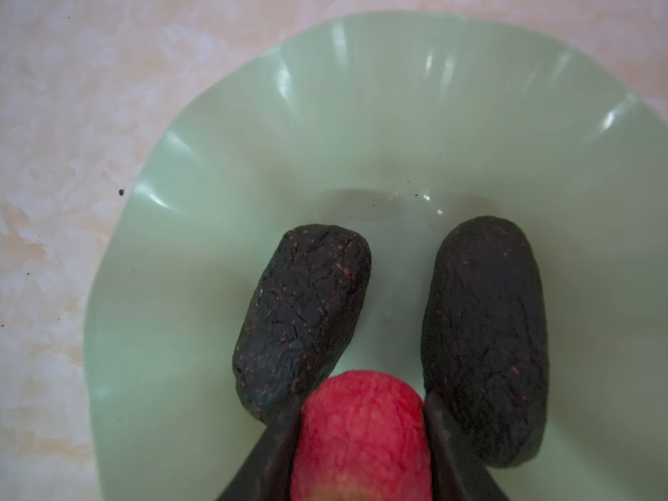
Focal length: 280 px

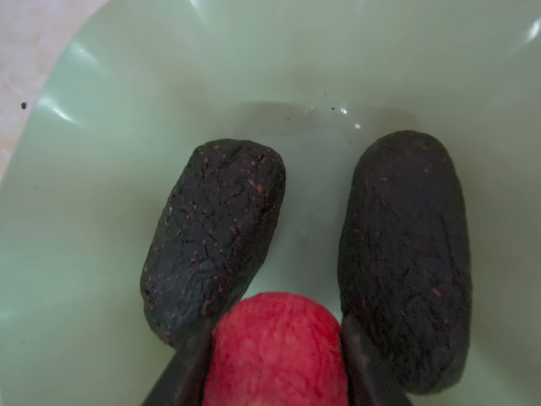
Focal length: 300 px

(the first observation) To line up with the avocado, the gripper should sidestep right.
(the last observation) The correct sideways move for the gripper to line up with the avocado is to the right.
